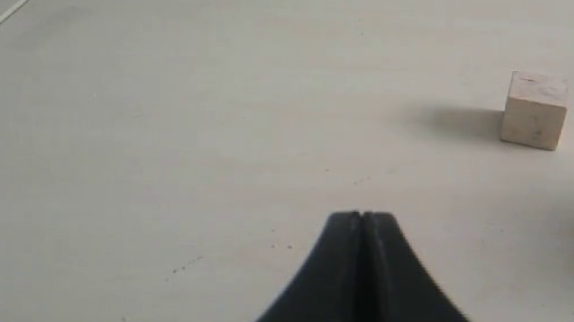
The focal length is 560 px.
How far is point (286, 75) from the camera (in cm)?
48.6
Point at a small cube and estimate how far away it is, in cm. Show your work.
Pixel: (535, 110)
Endpoints: (528, 145), (542, 76)
Size in the image = √((542 - 528)² + (145 - 76)²) = 70 px
Actual size ≈ 5.2 cm
Distance = focal length · actual size / size in the image = 560 · 5.2 / 70 = 41.6 cm
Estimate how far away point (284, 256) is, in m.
0.329
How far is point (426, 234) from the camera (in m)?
0.344
